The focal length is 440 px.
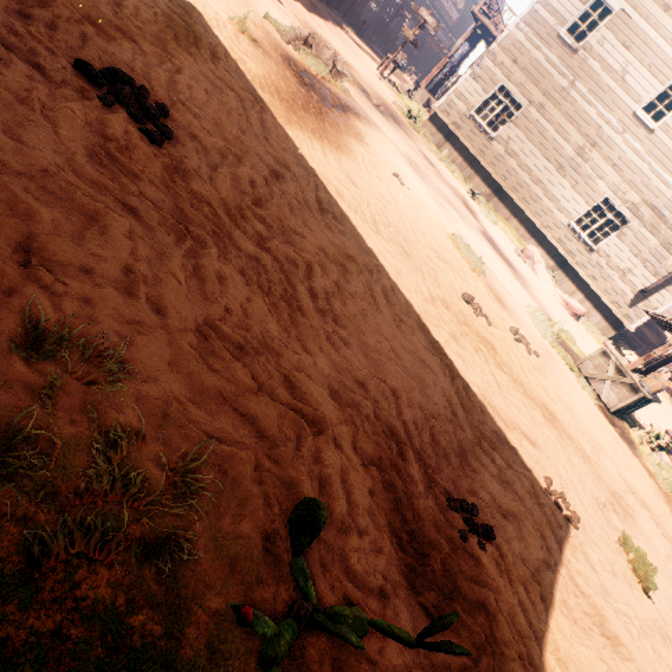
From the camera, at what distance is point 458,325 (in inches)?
241

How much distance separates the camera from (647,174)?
16335 mm

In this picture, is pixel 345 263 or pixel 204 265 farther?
pixel 345 263

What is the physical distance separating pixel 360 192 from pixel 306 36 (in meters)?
6.31

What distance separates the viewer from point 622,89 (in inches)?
631

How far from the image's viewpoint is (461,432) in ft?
13.8

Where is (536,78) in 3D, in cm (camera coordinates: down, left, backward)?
(-990, -766, -1701)

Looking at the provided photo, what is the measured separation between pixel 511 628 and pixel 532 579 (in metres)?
0.80

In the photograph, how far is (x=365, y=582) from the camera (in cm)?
205

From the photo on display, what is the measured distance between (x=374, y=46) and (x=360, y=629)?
3939 centimetres

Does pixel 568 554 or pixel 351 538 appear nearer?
pixel 351 538

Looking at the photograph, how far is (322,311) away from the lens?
375 centimetres

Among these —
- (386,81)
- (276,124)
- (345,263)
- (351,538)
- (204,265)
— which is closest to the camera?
(351,538)

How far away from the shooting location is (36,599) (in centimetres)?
120

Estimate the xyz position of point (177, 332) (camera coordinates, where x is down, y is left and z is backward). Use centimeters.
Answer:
(-2, 77, -211)

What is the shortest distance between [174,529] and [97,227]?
4.89ft

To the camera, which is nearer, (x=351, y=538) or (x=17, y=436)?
(x=17, y=436)

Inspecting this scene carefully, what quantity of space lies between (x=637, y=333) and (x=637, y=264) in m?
9.09

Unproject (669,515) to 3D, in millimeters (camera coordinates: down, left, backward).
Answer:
(3032, -5642, -7787)

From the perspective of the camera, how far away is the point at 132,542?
1381 millimetres

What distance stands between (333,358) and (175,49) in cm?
435

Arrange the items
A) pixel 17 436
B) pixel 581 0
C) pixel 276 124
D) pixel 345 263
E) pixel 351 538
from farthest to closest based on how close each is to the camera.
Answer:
1. pixel 581 0
2. pixel 276 124
3. pixel 345 263
4. pixel 351 538
5. pixel 17 436

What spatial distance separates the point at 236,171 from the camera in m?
4.23
